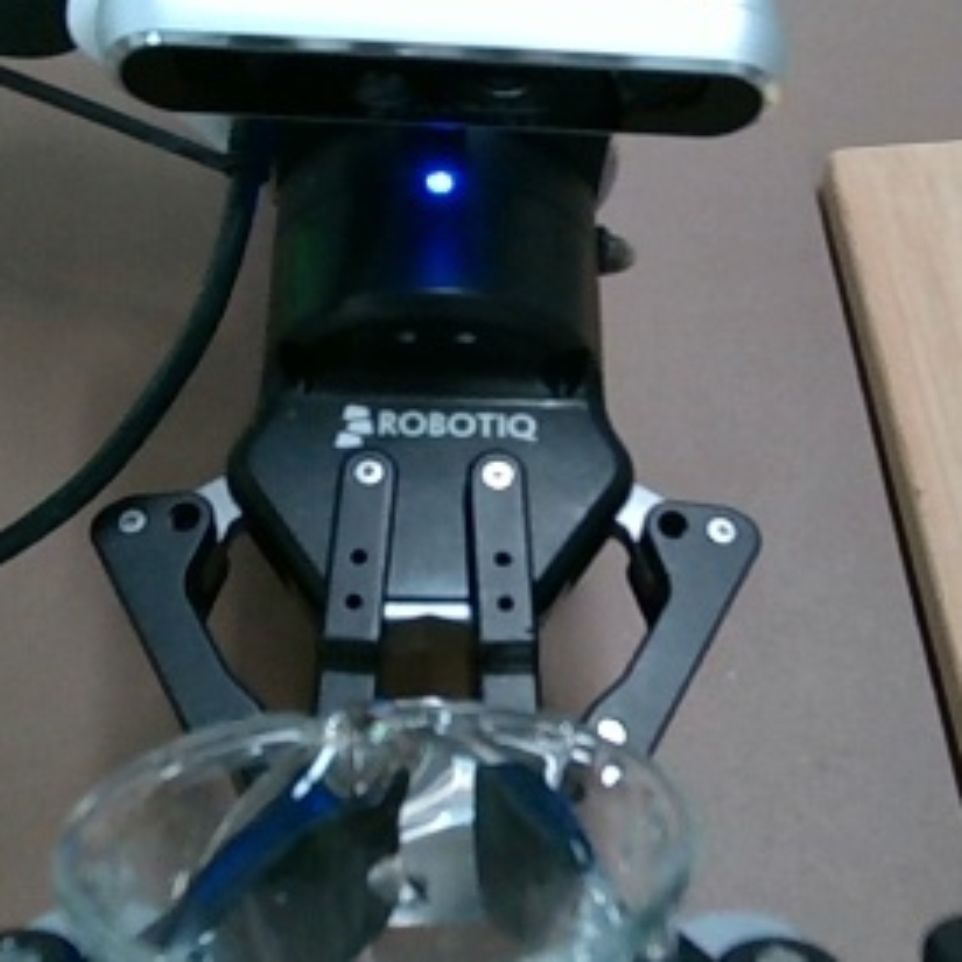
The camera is 13.7in above the work surface.
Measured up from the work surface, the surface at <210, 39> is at 8.1in.
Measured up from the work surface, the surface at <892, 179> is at 0.7in.
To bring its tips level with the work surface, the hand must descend 7.0in.
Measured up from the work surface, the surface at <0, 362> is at 0.0in.
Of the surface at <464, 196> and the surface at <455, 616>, the surface at <455, 616> is lower.
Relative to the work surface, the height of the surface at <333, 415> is 5.6in.
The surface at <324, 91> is 7.4in above the work surface.
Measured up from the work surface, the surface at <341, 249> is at 6.4in.
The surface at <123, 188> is 0.0in above the work surface.
